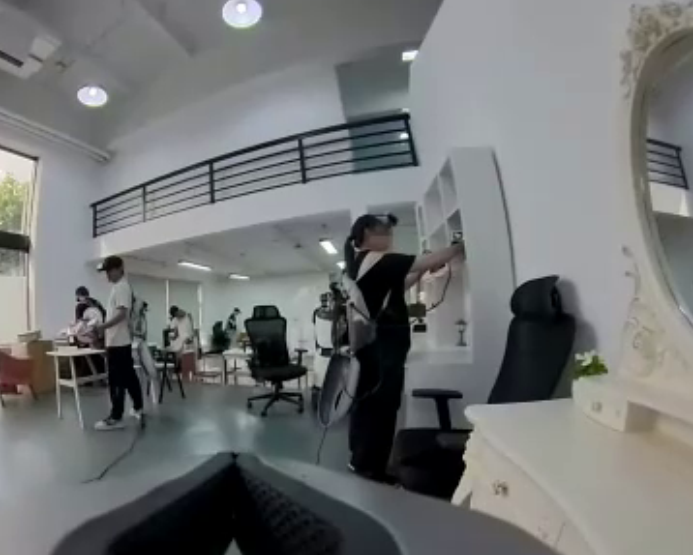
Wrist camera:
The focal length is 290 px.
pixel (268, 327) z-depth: 3.07 m
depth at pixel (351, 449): 1.65 m
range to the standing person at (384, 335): 1.54 m
